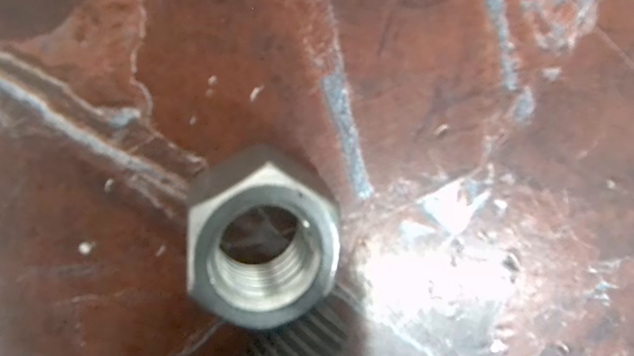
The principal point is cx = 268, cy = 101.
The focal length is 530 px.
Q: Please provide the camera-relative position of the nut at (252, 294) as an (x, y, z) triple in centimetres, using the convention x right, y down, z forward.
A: [-0.3, 2.9, 8.7]
